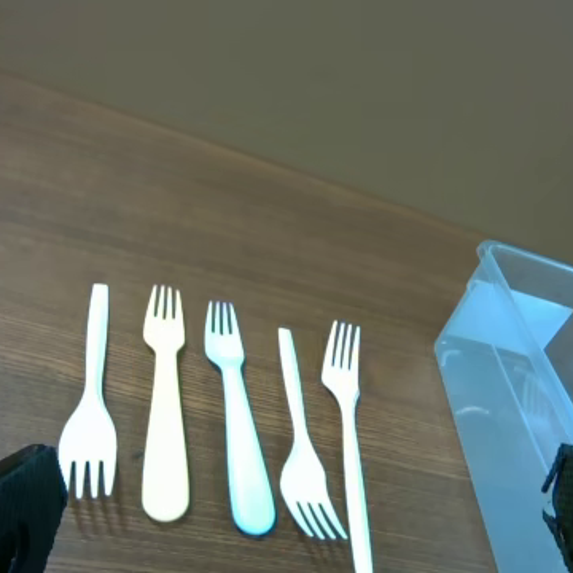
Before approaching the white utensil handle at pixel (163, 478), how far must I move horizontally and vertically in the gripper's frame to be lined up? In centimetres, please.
7.3 left and 12.4 down
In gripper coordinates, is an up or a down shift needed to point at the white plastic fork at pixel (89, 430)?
down
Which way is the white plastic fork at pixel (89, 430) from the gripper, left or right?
left
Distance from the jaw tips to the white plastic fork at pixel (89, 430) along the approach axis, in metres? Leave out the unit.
0.130
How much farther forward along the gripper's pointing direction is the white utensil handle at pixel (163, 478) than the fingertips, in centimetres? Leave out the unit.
11.6
